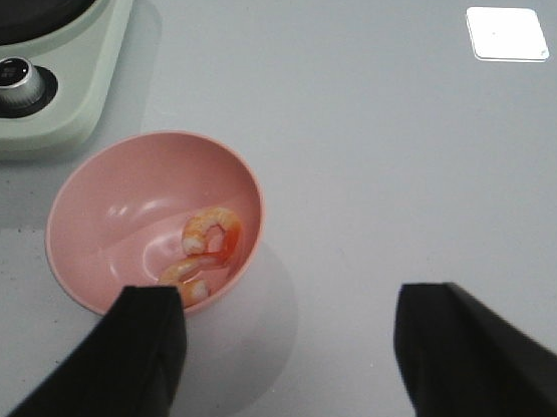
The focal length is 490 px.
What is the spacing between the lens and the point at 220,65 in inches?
17.95

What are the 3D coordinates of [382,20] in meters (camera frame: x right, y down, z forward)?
(0.104, -0.187, 0.485)

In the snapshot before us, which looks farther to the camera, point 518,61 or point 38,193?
point 518,61

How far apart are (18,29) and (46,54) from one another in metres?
0.027

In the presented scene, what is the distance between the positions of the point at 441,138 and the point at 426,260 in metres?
0.114

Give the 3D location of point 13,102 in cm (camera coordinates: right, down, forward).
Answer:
(-18.6, -7.4, 34.7)

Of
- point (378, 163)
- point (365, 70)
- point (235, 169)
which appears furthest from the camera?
point (365, 70)

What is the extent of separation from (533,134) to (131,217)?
0.330m

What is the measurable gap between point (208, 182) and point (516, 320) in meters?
0.232

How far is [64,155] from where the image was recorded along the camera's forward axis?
40.5cm

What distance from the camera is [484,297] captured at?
0.344 m

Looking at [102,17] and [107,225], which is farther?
[102,17]

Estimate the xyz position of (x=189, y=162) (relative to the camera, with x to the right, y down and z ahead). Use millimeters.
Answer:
(-65, -33, 357)

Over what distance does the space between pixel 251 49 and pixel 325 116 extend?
0.107m

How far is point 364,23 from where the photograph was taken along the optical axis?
19.00 inches

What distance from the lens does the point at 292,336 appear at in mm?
333

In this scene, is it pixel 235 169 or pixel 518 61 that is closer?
pixel 235 169

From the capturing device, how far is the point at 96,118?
38.0cm

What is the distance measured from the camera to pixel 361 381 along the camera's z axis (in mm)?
318

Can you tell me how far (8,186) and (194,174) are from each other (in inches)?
6.01

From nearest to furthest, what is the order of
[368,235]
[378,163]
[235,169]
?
[235,169], [368,235], [378,163]

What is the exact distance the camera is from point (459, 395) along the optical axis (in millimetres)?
82

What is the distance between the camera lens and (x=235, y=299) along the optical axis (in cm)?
34.6
